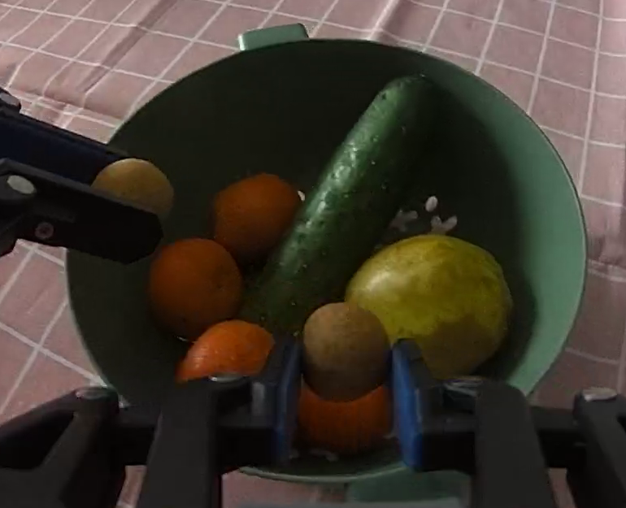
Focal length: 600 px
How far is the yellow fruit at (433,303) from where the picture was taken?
22.2 cm
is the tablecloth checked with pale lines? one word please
yes
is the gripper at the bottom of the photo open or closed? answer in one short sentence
it's closed around a small round brown object.
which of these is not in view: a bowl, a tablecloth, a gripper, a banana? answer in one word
banana
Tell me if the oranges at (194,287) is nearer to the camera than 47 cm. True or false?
true
